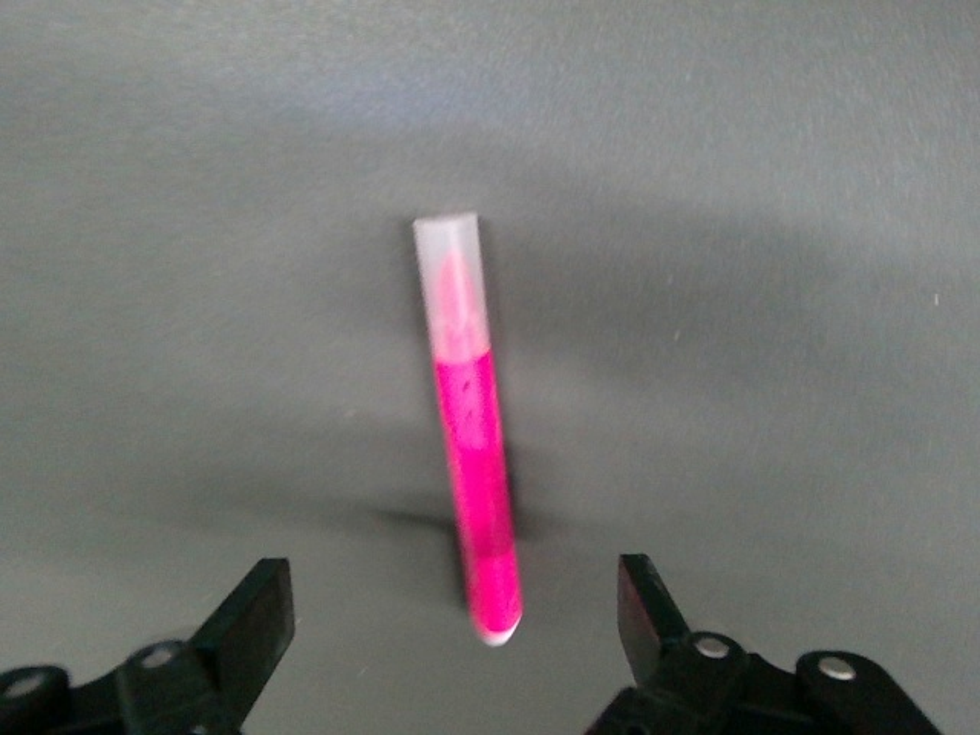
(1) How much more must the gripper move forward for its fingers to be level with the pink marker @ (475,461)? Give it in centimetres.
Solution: Something like 0.8 centimeters.
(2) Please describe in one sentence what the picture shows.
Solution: The picture shows a bright pink marker with a translucent cap lying on a plain grey surface, with two black gripper fingers visible at the bottom edge.
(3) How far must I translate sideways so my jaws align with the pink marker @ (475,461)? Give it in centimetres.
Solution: Approximately 0.5 centimeters to the right.
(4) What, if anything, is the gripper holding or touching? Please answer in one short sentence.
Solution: The gripper is not holding or touching any object.
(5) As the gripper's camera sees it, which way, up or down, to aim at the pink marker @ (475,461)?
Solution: Move the hand up.
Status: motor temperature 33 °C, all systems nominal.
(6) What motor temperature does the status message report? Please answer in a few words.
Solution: 33 °C
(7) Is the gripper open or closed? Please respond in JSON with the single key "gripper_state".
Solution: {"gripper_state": "open"}
